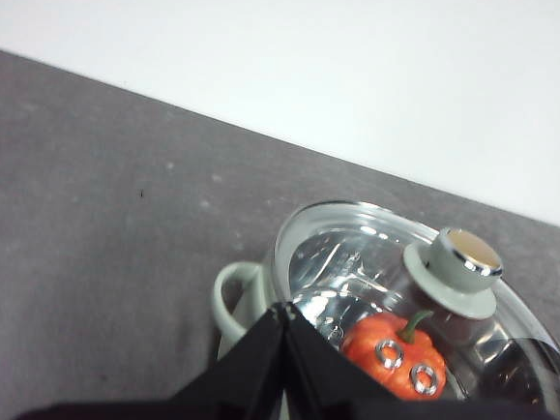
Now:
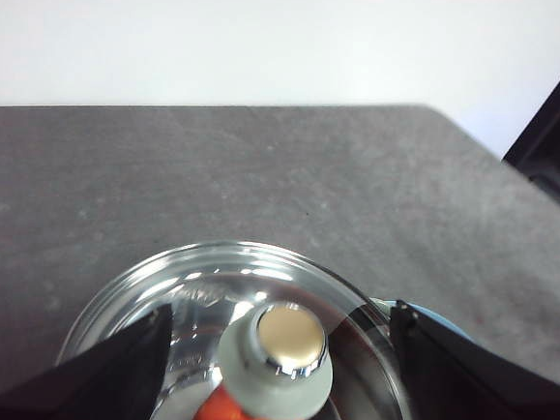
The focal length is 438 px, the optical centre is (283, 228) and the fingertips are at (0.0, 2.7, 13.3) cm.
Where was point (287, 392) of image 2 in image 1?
[459, 294]
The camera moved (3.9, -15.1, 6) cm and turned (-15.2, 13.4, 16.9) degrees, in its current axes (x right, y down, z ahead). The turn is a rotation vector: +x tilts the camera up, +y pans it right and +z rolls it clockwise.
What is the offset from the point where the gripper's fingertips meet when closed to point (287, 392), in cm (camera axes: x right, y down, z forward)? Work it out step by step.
Same point in image 1: (459, 294)
Lens distortion: small
With the camera's turn undone = (459, 294) rotated by (15.2, -13.4, -16.9) degrees = (344, 141)
Shift in y = 141 − 392 = -251 px
Pixels from centre = 141 − 228 = -87 px
Depth = (focal length × move down − pixels from centre × move ahead) ÷ shift = (438 × (-15.1) − (-87) × 6) ÷ (-251) = (-6613.8 − (-522)) ÷ (-251) = -6091.8 ÷ (-251) = 24.3 cm
Right of the camera = (x − centre x) × depth ÷ focal length = (287 − 283) × 24.3 ÷ 438 = 0.2 cm
Down from the camera = (y − centre y) × depth ÷ focal length = (392 − 228) × 24.3 ÷ 438 = 9.1 cm
From the fingertips = (right, down, depth) − fingertips = (0.2, 9.1, 24.3) − (0.0, 2.7, 13.3) = (0.2, 6.4, 11.0) cm
If I closed now, would that point be between the fingertips? no
